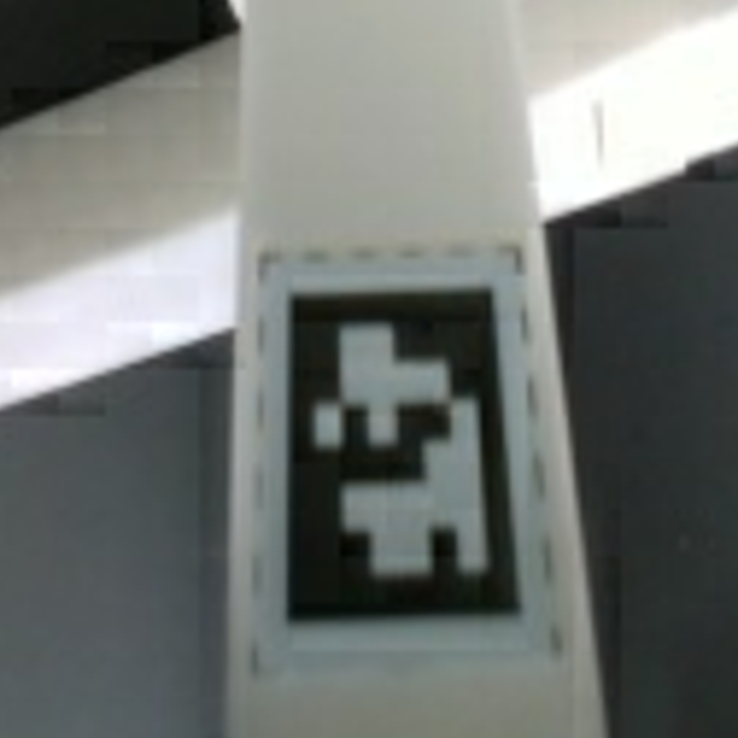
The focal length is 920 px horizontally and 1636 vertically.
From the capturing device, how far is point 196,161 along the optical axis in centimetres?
19.3

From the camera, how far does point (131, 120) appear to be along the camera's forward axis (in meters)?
0.203

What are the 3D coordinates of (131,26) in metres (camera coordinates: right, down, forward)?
(-0.052, -0.042, 0.201)

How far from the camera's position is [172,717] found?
36.4 centimetres

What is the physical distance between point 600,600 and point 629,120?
0.551 ft

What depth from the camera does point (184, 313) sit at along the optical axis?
0.654ft

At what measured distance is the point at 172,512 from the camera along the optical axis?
29.4 centimetres

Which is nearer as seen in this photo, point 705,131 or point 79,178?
point 705,131

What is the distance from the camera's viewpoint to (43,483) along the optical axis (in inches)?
11.18

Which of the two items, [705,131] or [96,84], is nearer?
[705,131]

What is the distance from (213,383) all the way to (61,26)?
79 mm

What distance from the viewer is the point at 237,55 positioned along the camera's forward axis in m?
0.201

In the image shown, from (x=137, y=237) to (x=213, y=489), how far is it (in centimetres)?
10.4

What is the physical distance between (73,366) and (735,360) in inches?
7.04

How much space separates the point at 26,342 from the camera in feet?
0.664

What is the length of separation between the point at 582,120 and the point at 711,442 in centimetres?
12.8

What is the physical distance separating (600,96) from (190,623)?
0.204 m

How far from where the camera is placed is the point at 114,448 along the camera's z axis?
0.906 ft

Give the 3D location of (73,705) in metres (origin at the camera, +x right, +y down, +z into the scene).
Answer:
(-0.115, 0.073, 0.357)

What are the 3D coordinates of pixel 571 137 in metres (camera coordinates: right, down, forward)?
(0.039, -0.025, 0.179)
